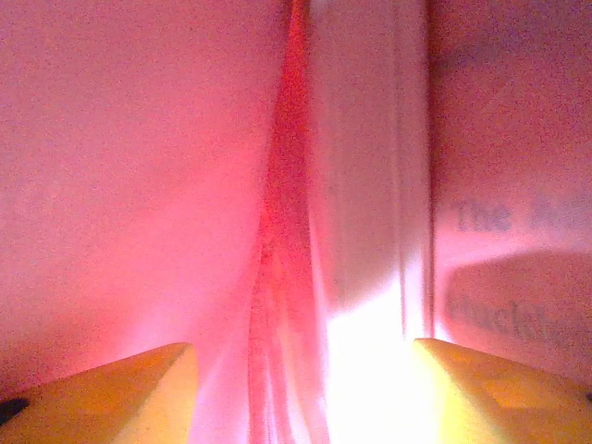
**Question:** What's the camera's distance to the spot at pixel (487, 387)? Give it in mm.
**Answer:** Close to 67 millimetres.

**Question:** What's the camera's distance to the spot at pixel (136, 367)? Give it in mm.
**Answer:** Close to 76 millimetres.

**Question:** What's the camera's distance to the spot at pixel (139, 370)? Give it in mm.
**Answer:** Close to 75 millimetres.

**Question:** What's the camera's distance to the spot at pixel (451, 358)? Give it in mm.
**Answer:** Close to 78 millimetres.

